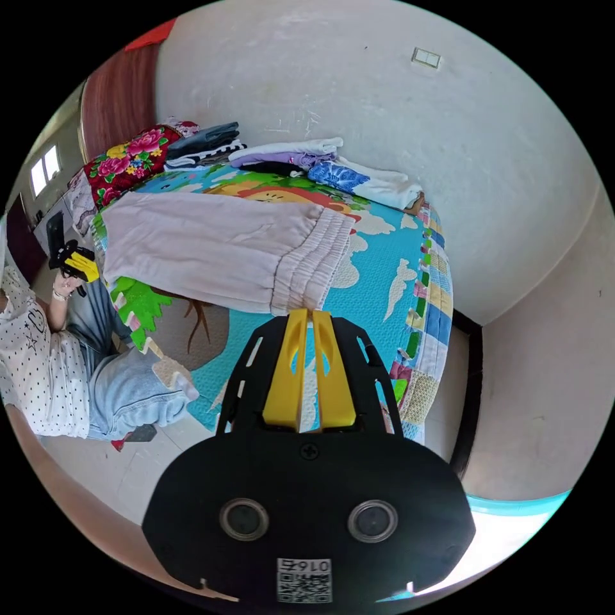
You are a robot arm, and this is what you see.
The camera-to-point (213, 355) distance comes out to 215 mm.
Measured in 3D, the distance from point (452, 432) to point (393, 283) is 1202 mm.
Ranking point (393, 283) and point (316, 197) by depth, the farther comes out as point (316, 197).
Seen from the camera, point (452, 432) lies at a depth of 776 mm.
